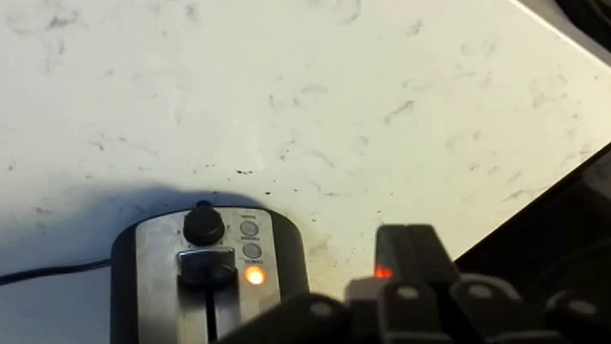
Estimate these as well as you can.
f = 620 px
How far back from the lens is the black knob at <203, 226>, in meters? 0.428 meters
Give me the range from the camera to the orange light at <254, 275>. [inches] 16.7 inches
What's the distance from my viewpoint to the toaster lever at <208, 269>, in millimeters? 424 millimeters
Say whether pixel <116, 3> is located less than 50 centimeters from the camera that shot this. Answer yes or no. yes
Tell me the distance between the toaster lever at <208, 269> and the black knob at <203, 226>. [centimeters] 2.9 centimeters
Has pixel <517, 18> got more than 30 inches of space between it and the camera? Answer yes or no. no
